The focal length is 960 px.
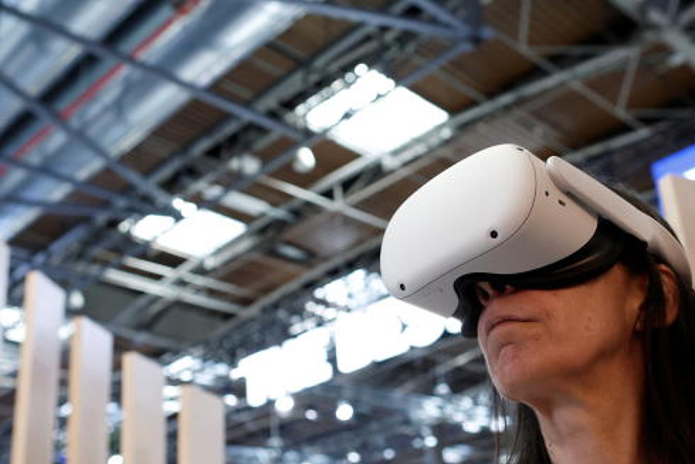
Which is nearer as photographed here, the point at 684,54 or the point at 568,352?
the point at 568,352

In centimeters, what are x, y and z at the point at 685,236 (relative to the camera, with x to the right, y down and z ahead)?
(58, 1, 162)

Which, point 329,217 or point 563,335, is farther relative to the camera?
point 329,217

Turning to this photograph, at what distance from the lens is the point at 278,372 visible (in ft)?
32.3

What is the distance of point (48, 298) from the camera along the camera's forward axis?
9.84 ft

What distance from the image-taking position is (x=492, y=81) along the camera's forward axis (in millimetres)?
6904

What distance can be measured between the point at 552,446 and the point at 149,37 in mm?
5032

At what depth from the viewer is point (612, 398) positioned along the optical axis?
94cm

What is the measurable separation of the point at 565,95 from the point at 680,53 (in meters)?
1.09

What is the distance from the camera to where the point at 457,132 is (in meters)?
7.19

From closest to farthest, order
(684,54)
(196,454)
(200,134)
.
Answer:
(196,454) < (684,54) < (200,134)

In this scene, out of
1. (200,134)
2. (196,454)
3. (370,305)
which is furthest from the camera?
(370,305)

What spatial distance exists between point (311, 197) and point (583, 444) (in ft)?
23.1

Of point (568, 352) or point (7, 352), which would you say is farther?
point (7, 352)

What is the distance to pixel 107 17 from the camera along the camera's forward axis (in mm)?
5272

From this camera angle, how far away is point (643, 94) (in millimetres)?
6973

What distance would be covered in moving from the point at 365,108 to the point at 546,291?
229 inches

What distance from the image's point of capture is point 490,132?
7.32m

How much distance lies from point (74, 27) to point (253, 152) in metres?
2.35

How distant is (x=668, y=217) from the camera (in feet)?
5.47

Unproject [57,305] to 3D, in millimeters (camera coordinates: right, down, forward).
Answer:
(-895, 231, 3025)

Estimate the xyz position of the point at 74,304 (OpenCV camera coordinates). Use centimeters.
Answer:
(-232, 62, 833)

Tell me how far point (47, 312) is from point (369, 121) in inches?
167
